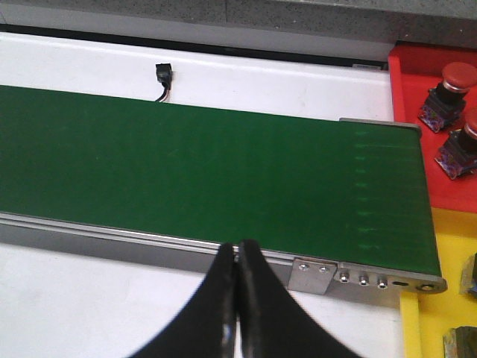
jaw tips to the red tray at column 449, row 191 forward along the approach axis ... 26.6 cm
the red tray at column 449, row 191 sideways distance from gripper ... right 22.2 cm
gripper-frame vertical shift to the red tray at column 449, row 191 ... down 8.9 cm
